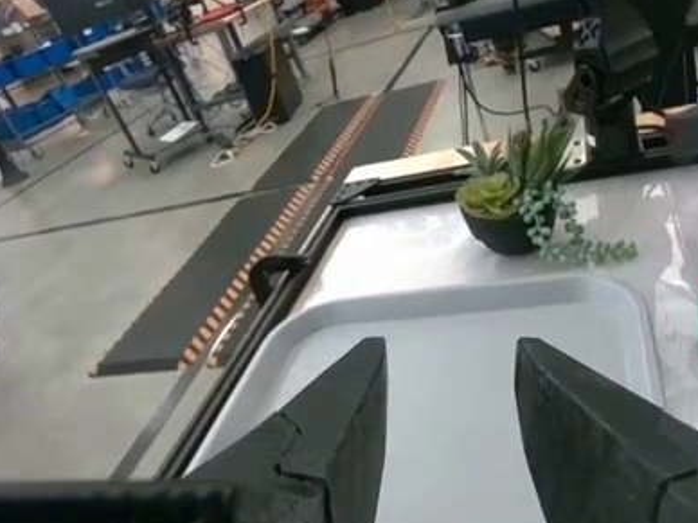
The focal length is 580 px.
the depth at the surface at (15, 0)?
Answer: 6.026 meters.
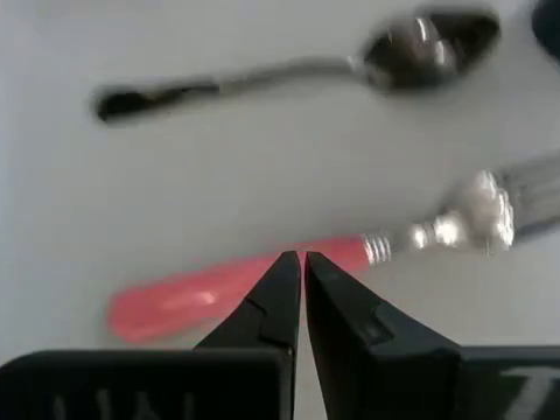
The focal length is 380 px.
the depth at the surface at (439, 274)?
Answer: 0.156 meters.
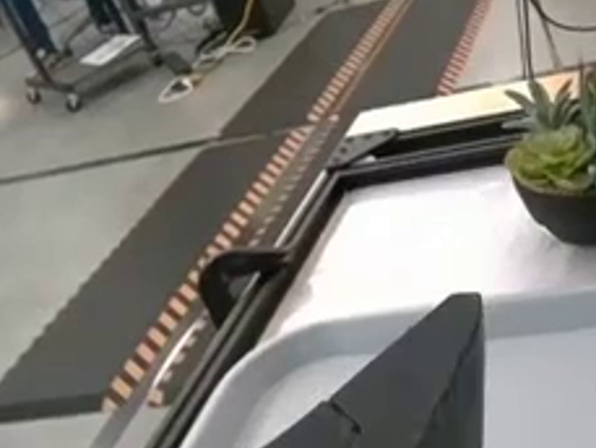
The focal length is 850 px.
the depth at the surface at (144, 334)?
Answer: 3.051 meters.
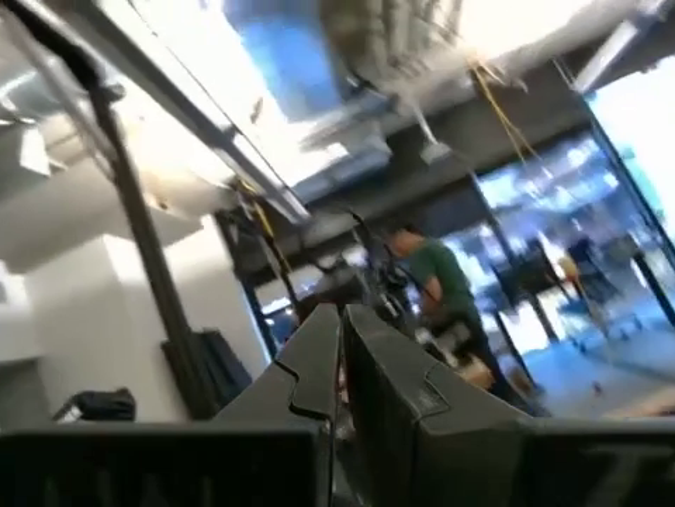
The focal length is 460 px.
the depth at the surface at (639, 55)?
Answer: 4.691 meters.
